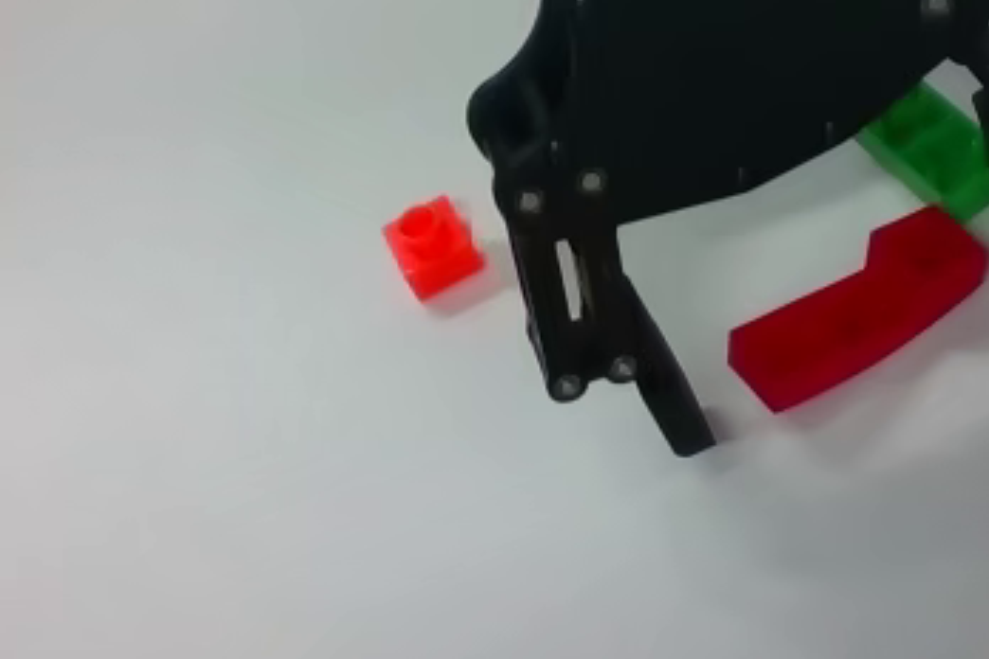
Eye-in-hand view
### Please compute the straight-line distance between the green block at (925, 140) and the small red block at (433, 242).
0.10 meters or so.

